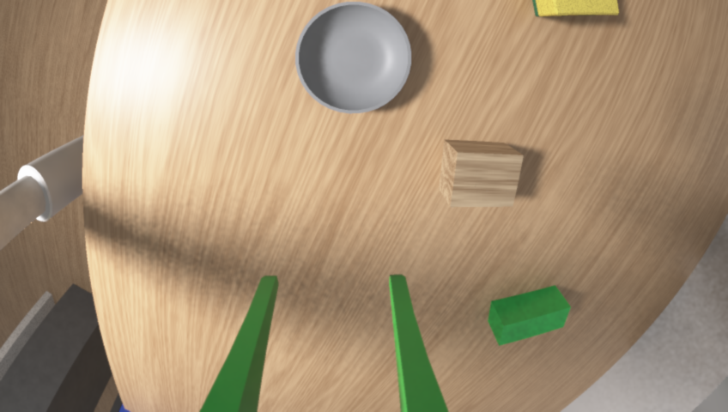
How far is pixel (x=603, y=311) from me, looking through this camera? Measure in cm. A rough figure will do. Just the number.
48
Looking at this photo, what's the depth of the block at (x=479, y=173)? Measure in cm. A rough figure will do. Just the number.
29
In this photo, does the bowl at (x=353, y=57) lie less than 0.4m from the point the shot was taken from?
yes
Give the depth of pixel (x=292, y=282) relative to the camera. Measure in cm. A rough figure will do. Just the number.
39
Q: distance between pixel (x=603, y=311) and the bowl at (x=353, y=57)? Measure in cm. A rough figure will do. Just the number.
61
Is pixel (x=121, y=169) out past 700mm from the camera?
no
